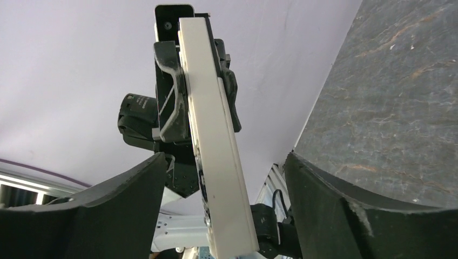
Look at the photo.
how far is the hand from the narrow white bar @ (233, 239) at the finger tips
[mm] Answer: 53 mm
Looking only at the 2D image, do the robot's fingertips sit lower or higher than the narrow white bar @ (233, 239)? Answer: higher
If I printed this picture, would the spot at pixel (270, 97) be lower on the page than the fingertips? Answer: no
